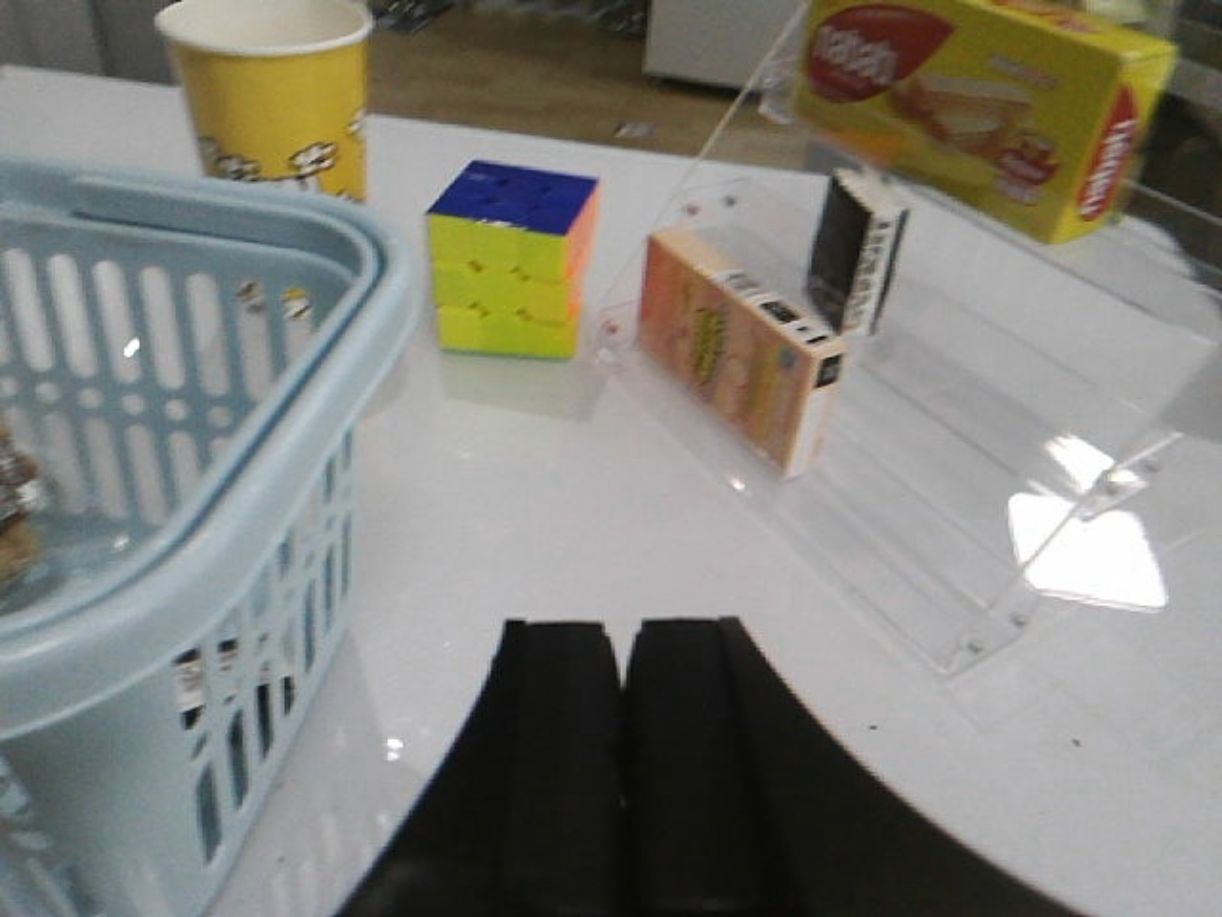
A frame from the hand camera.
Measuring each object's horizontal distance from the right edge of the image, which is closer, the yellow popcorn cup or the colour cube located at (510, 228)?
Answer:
the colour cube
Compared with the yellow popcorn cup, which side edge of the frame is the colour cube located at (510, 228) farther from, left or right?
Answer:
left
